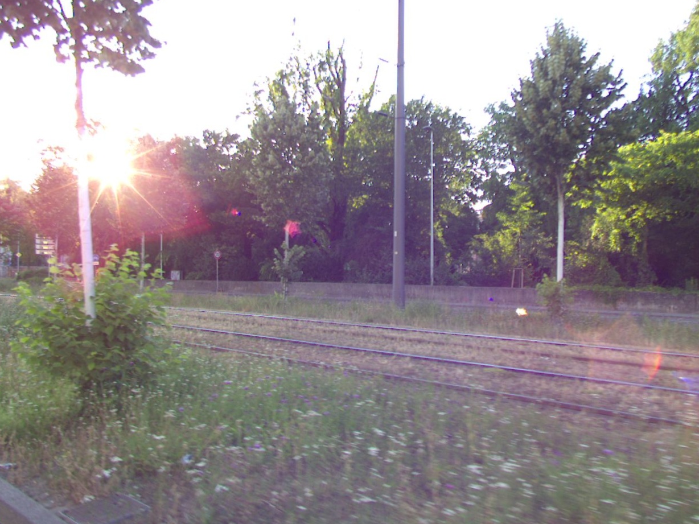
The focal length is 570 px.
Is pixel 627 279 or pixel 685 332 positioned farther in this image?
pixel 627 279

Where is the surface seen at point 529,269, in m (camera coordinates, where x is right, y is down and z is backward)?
(9.56, 0.39, -29.98)

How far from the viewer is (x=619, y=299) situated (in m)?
22.7

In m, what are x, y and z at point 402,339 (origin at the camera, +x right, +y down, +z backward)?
(0.96, 1.37, -10.28)

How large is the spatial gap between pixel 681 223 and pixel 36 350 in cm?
2823

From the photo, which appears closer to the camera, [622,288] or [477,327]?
[477,327]

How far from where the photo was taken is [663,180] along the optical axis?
912 inches

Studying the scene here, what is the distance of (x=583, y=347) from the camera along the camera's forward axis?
9348 millimetres

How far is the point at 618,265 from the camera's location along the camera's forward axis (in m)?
26.4

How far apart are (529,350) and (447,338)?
6.31ft

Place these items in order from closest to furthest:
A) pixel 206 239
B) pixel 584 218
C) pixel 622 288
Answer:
pixel 622 288 → pixel 584 218 → pixel 206 239

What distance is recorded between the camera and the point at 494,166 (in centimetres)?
5632

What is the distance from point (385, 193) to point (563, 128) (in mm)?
18150

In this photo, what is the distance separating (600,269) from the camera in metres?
25.2

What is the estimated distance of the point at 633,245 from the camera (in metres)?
24.2

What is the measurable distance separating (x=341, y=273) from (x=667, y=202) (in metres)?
19.7

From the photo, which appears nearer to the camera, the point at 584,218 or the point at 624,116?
the point at 624,116

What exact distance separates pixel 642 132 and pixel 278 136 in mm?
11528

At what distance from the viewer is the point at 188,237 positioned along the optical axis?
44884 millimetres

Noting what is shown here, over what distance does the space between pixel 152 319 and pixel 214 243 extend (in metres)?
38.8

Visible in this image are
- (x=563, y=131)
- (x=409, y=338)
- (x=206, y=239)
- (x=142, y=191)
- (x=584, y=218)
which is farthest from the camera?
(x=206, y=239)

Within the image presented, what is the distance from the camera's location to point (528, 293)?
25231 millimetres

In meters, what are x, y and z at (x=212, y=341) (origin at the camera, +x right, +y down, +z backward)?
(-2.41, 1.35, -10.05)
